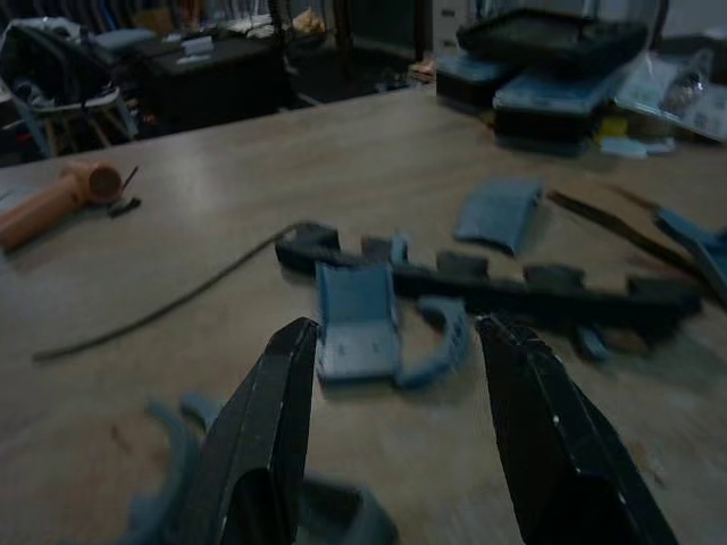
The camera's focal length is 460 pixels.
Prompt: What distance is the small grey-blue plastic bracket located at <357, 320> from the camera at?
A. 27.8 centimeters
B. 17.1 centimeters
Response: A.

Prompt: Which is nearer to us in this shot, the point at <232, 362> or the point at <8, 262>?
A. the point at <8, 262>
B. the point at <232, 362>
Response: B.

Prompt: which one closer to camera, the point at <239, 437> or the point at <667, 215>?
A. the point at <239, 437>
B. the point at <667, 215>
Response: A.

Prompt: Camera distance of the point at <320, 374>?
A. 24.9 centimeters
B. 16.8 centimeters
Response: A.

